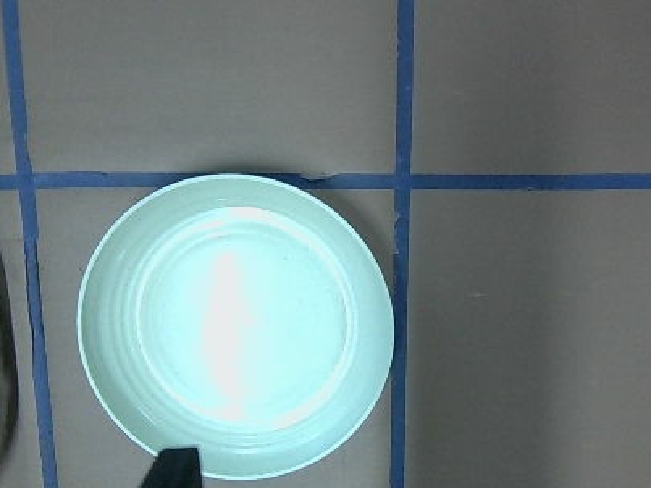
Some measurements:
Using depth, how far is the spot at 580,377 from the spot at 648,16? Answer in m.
0.230
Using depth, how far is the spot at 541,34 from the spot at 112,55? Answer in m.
0.261
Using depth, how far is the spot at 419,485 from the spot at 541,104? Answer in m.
0.264
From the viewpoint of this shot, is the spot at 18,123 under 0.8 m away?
Yes
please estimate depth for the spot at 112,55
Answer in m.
0.476
